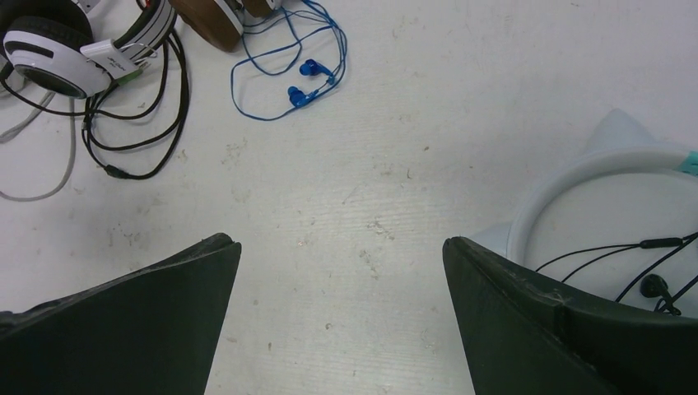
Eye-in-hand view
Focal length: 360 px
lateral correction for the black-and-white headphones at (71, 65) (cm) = 29 left
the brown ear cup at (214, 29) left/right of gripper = left
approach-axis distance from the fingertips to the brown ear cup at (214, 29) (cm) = 28
